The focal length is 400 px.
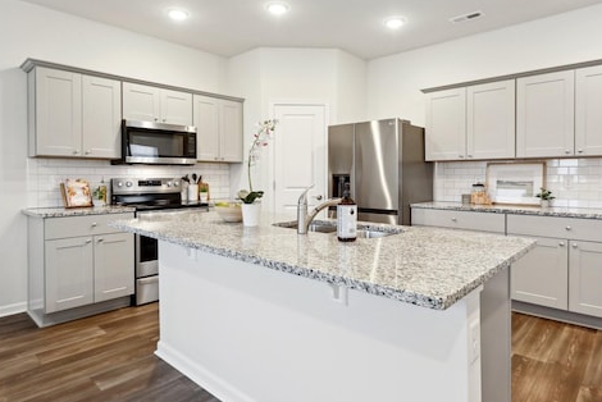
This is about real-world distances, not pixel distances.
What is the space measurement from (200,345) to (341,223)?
3.97 ft

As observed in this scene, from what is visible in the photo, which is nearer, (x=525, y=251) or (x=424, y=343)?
(x=424, y=343)

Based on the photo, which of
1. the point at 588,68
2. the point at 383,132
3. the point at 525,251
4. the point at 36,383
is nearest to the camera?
the point at 525,251

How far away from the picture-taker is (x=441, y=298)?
101 cm

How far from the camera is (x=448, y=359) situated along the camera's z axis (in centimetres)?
130

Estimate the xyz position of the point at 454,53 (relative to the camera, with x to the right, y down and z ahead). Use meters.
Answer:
(1.72, -1.66, 4.38)

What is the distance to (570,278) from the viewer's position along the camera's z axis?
3188 mm

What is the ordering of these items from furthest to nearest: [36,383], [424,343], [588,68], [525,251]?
[588,68]
[36,383]
[525,251]
[424,343]

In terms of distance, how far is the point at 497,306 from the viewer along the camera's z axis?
1.68 m

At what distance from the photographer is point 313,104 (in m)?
4.68

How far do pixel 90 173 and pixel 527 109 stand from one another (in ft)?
13.8

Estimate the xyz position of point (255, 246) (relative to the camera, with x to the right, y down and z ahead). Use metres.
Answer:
(-0.19, 0.19, 1.73)

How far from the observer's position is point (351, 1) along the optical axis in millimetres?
3464

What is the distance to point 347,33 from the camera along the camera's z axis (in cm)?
422

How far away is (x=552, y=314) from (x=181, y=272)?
3016 mm

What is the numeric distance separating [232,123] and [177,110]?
0.70 meters

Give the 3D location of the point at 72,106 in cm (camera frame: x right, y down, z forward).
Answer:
(-201, -84, 356)

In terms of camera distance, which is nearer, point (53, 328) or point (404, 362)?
point (404, 362)

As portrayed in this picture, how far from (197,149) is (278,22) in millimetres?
1619

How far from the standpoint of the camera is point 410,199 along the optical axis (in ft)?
13.6

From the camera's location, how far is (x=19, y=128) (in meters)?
3.58

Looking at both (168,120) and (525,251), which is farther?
(168,120)

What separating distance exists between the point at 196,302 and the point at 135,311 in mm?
1574
